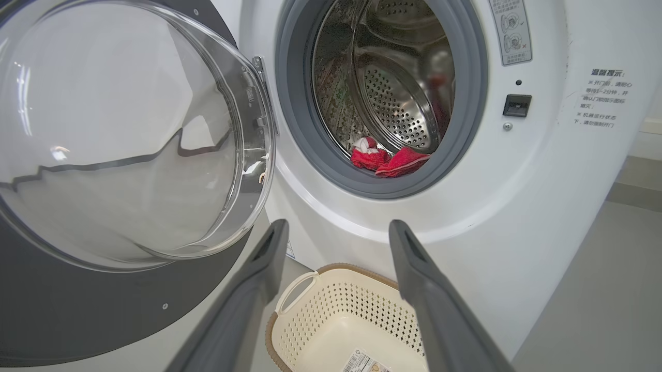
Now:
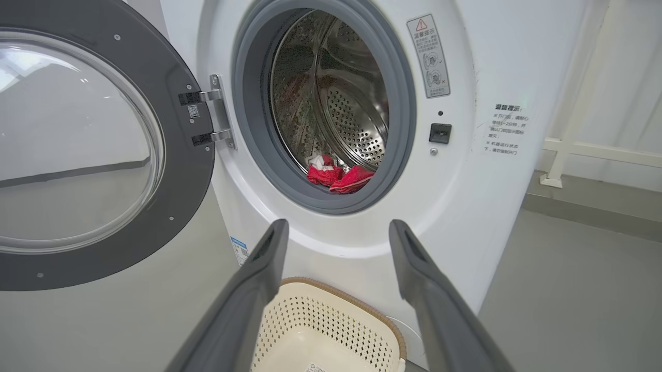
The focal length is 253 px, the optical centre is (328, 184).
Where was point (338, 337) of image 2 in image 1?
[382, 324]
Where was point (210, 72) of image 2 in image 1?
[252, 53]
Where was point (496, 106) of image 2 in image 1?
[593, 71]
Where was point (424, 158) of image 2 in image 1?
[494, 135]
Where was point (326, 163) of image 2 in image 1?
[370, 146]
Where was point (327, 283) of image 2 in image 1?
[373, 269]
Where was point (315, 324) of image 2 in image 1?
[358, 311]
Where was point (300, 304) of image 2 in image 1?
[343, 290]
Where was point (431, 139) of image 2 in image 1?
[505, 113]
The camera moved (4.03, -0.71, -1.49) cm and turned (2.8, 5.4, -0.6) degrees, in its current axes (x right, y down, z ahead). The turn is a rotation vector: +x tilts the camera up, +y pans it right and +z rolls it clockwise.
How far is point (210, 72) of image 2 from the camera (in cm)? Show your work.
Same point in image 1: (252, 53)
Lens distortion: small
With the camera's turn undone = (252, 53) rotated by (-2.8, -5.4, 0.6) degrees = (229, 63)
Disparity in x = 229 − 210 = 19 px
Pixels from centre = 229 − 328 = -99 px
Depth = (focal length × move right − pixels from centre × move ahead) ÷ disparity = (253 × 4.03 − (-99) × (-1.49)) ÷ 19 = (1019.59 − 147.51) ÷ 19 = 872.08 ÷ 19 = 45.9 cm
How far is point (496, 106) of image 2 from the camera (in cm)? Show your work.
Same point in image 1: (593, 71)
Lens distortion: too large to triangulate
Estimated depth ≈ 23.1 cm
